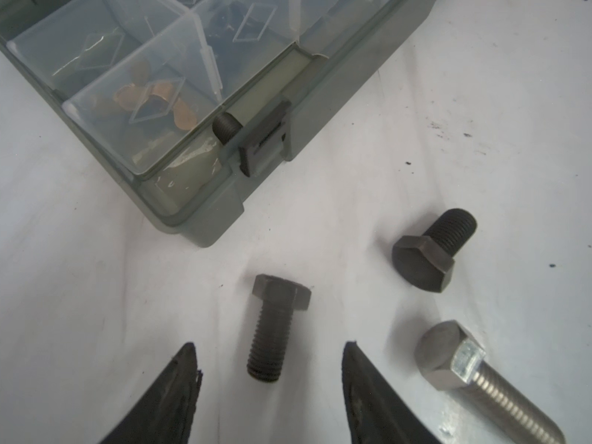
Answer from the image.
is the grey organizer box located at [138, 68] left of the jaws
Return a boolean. true
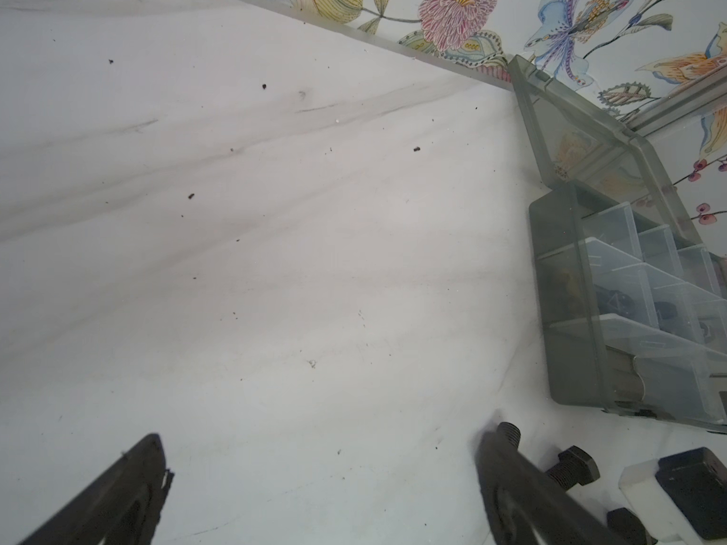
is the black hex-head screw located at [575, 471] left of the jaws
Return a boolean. false
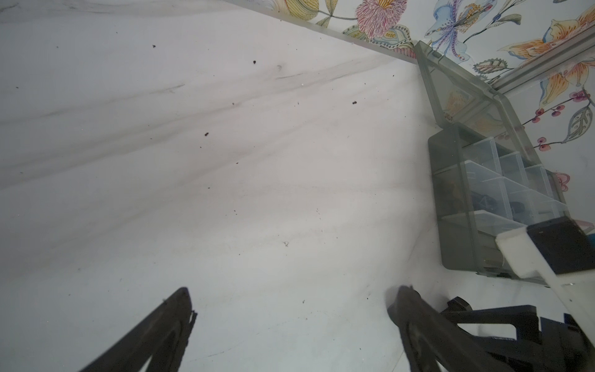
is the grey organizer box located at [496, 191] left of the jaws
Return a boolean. false
